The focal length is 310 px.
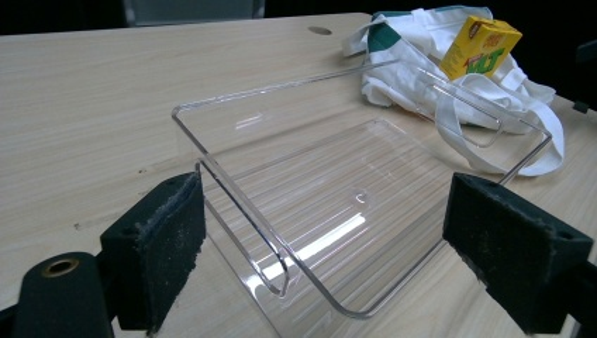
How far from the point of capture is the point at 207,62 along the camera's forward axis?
414mm

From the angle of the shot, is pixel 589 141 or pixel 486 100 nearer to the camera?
pixel 486 100

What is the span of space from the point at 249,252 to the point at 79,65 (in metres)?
0.318

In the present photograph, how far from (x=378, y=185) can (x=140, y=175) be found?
0.209 m

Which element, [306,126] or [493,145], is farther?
[493,145]

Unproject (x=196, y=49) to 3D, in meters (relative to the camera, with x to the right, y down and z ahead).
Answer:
(-0.147, -0.171, 0.437)

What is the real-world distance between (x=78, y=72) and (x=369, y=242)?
0.364 metres

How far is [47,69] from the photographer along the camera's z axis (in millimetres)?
336

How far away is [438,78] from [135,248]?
0.377m

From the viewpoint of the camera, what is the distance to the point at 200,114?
237 mm

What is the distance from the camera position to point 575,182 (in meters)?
0.356

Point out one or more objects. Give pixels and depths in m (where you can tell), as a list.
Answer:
- crumpled white cloth bag (430, 42): 0.502 m
- clear plastic tray (352, 190)
- upright yellow drink carton (482, 45): 0.404 m

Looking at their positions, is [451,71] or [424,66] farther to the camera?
[451,71]

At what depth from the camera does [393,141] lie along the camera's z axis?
349 millimetres

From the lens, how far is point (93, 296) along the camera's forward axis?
5.1cm

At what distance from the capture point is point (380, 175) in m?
0.301

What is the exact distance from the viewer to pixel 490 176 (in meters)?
0.325

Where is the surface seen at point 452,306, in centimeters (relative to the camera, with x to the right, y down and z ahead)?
(10.6, 9.4, 20.8)
